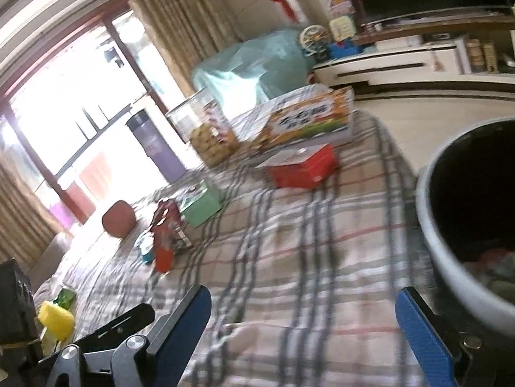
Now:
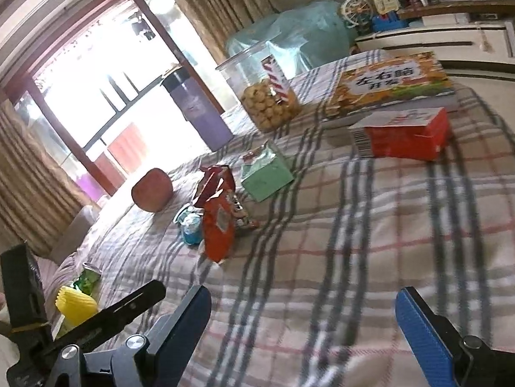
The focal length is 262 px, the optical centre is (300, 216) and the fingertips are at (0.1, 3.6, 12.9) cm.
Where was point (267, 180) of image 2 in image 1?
[200, 210]
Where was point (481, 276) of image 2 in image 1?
[332, 273]
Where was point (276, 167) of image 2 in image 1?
[206, 200]
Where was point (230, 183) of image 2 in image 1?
[175, 213]
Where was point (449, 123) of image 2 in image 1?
[337, 155]
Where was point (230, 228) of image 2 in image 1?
[171, 247]
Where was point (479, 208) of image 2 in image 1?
[334, 222]
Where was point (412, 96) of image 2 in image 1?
[314, 134]
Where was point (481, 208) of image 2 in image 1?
[336, 222]
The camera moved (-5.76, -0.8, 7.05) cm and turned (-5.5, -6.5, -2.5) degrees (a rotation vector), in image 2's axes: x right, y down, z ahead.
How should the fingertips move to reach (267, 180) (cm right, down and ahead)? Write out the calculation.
Same point in image 1: (200, 210)
Lens distortion: too large to triangulate
Estimated depth ≈ 26.3 cm
Right of the camera = (x - centre x) · depth / focal length = (267 - 300) · 26.3 / 262 = -3.3 cm
Down from the camera = (y - centre y) · depth / focal length = (180 - 216) · 26.3 / 262 = -3.6 cm
From the fingertips = (right, down, depth) - fingertips = (-3.3, -3.6, 26.3) - (0.1, 3.6, 12.9) = (-3.4, -7.2, 13.4) cm
Between the fingers? no
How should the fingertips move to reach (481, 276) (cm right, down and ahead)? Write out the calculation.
Same point in image 1: (332, 273)
Lens distortion: too large to triangulate
Estimated depth ≈ 11.8 cm
Right of the camera ≈ 10.1 cm
Down from the camera ≈ 3.4 cm
From the fingertips = (right, down, depth) - fingertips = (10.1, 3.4, 11.8) - (0.1, 3.6, 12.9) = (10.0, -0.2, -1.1) cm
Between the fingers? no
